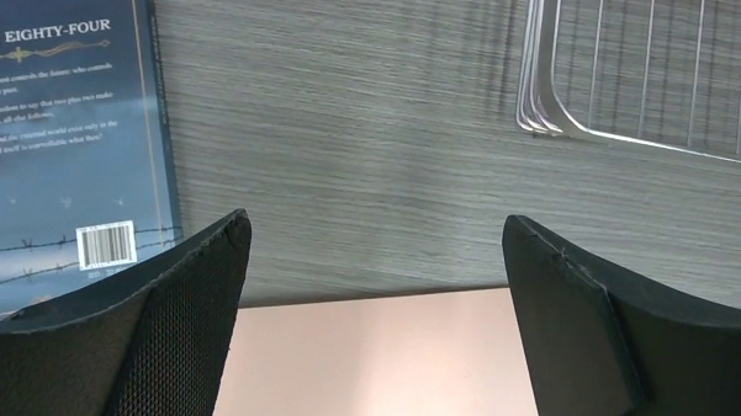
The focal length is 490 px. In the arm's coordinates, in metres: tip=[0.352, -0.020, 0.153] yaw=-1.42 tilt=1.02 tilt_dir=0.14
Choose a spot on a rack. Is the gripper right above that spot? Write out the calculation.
Rack: pixel (662, 5)
Going straight down, the gripper lands at: (377, 229)
Error right in the image ≈ 0.178 m
Error up in the image ≈ 0.140 m
Image right, in the arm's axes = (cos(yaw), sin(yaw)) = (cos(-1.42), sin(-1.42)) = (0.150, -0.989)
Image up, in the arm's axes = (-sin(yaw), cos(yaw)) = (0.989, 0.150)
Move = error right × image right + error up × image up = 0.178 × (0.150, -0.989) + 0.140 × (0.989, 0.150) = (0.165, -0.155) m
Goal = tip + move = (0.352, -0.020) + (0.165, -0.155) = (0.517, -0.175) m
Length of the move = √(0.165² + (-0.155)²) = 0.226 m
Lined up (within 0.02 m)? 0.226 ≥ 0.02, so no
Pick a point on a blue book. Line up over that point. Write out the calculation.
Blue book: pixel (70, 115)
Going straight down, the gripper lands at: (377, 229)
Error right in the image ≈ -0.172 m
Error up in the image ≈ 0.062 m
Image right, in the arm's axes = (cos(yaw), sin(yaw)) = (cos(-1.42), sin(-1.42)) = (0.150, -0.989)
Image up, in the arm's axes = (-sin(yaw), cos(yaw)) = (0.989, 0.150)
Move = error right × image right + error up × image up = -0.172 × (0.150, -0.989) + 0.062 × (0.989, 0.150) = (0.036, 0.179) m
Goal = tip + move = (0.352, -0.020) + (0.036, 0.179) = (0.388, 0.159) m
Length of the move = √(0.036² + 0.179²) = 0.183 m
Already lined up (within 0.02 m)? 0.183 ≥ 0.02, so no
